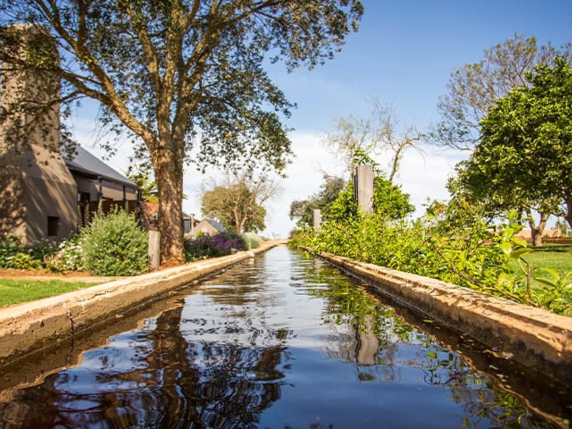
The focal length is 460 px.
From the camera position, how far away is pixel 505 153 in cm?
1890

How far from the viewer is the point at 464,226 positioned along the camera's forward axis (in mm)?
7120

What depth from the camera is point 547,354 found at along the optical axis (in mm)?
2794

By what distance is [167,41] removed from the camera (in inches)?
490

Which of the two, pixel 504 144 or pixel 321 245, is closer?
pixel 321 245

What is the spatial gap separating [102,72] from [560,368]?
1165 cm

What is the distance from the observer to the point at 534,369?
2.89 meters

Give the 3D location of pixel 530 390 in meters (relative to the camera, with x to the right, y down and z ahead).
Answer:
(1.37, 0.99, 2.60)

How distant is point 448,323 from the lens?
176 inches

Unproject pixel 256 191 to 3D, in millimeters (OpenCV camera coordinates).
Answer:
(-3858, -3000, 60195)

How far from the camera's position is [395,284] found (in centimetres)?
662

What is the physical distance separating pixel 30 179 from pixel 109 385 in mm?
13887

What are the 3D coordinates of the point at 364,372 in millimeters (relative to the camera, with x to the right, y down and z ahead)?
(518, 1039, 3030)

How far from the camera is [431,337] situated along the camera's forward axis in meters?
4.06

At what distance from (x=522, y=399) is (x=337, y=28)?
1324cm

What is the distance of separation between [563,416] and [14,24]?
1407cm

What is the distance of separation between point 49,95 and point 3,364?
1173cm

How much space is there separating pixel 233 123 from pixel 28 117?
6520 millimetres

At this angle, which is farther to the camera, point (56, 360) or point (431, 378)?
point (56, 360)

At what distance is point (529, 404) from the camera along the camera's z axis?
2.40 metres

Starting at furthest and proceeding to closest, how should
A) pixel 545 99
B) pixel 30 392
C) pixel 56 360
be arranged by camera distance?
pixel 545 99
pixel 56 360
pixel 30 392

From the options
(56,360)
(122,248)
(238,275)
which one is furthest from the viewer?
(238,275)
